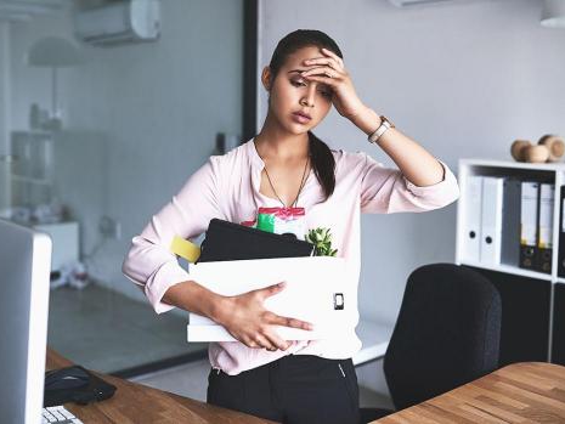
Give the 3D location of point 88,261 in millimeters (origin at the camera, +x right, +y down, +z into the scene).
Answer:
(-934, 239, 3708)

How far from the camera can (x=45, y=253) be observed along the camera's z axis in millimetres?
954

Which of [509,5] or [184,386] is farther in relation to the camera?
[184,386]

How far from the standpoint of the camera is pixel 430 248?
3.53m

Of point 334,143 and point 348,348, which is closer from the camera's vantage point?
point 348,348

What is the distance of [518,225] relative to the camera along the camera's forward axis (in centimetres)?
286

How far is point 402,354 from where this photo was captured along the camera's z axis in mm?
2201

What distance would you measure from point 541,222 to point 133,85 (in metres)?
2.02

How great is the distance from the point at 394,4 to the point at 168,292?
7.76 feet

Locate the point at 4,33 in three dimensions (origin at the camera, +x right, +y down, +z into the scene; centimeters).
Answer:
(-118, -75, 325)

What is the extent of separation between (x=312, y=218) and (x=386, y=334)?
1941 millimetres

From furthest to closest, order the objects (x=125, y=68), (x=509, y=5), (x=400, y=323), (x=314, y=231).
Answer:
(x=125, y=68) > (x=509, y=5) > (x=400, y=323) > (x=314, y=231)

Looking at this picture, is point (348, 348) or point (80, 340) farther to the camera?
point (80, 340)

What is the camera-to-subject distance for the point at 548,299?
276cm

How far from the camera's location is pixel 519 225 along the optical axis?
9.36ft

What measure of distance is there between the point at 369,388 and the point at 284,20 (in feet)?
6.41

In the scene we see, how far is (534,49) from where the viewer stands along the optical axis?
10.1 ft

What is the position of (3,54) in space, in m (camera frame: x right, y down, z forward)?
(-1.19, -0.67, 3.27)

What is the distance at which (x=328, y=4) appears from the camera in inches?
153

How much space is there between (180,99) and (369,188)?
2411 millimetres

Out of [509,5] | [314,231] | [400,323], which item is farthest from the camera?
[509,5]

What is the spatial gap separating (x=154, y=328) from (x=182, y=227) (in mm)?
2411

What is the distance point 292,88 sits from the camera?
164cm
